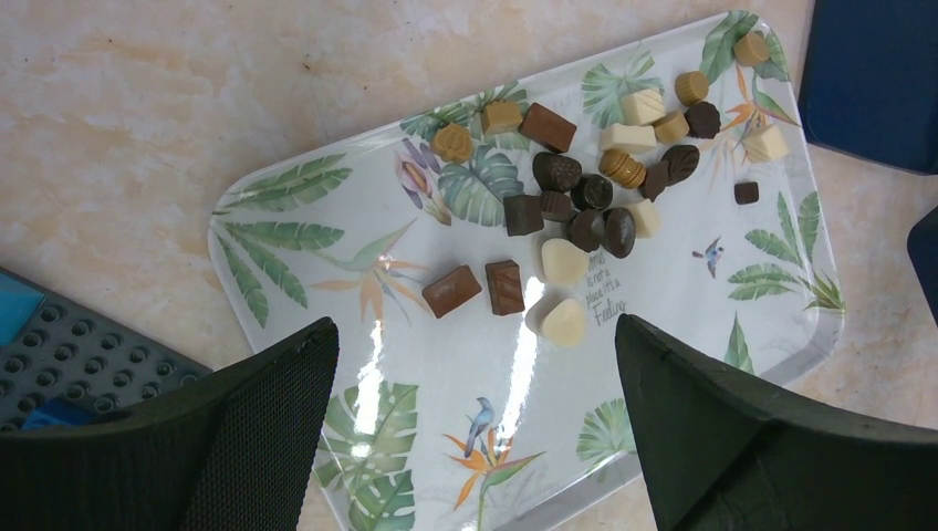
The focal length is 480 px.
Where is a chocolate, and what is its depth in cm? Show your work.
Location: (447, 293)
Opposite edges: (428, 305), (474, 277)
Apparent size = sqrt((474 - 428)^2 + (305 - 277)^2) = 54 px
Physical size: about 3.5 cm
Distance from the camera = focal length * physical size / apparent size = 480 * 3.5 / 54 = 31.1 cm
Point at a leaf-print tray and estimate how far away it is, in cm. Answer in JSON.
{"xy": [353, 221], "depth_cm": 30.9}
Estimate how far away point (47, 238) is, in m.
0.266
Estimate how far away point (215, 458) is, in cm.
7.9
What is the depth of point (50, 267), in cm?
26.8
